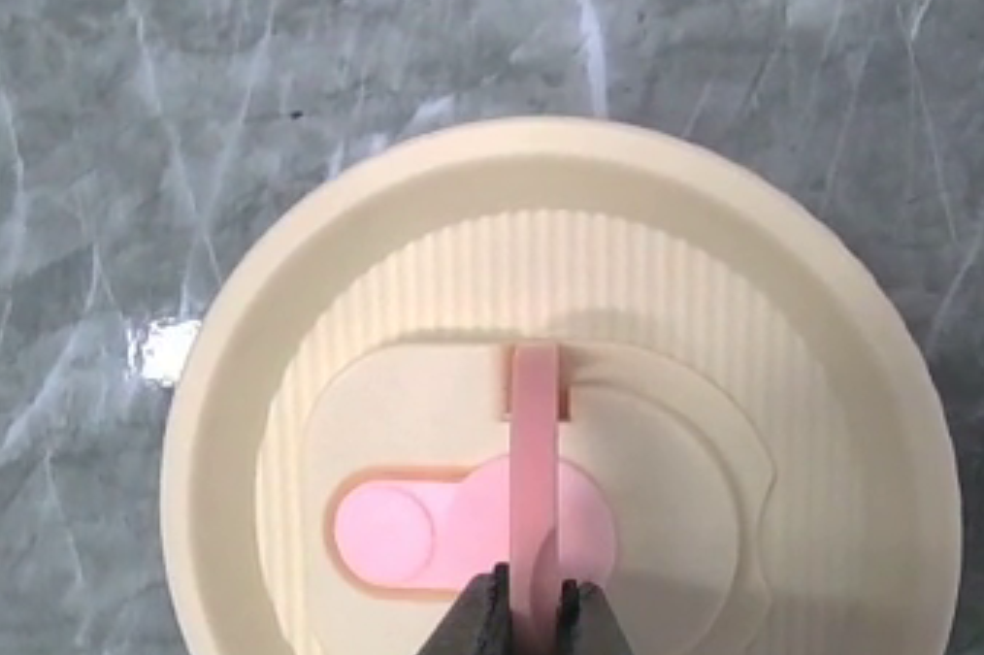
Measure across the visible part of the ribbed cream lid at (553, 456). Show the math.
Actual size: about 11.3 cm
Edges: (169, 414), (959, 501)
Size in the image = sqrt((959 - 169)^2 + (501 - 414)^2) = 795 px
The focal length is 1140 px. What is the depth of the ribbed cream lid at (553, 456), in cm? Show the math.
Distance = focal length * actual size / size in the image = 1140 * 11.3 / 795 = 16.2 cm
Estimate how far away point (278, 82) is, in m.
0.230
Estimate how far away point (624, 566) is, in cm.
15.9
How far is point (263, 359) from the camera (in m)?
0.168
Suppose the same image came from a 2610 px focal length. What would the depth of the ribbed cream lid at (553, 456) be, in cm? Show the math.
Distance = focal length * actual size / size in the image = 2610 * 11.3 / 795 = 37.1 cm
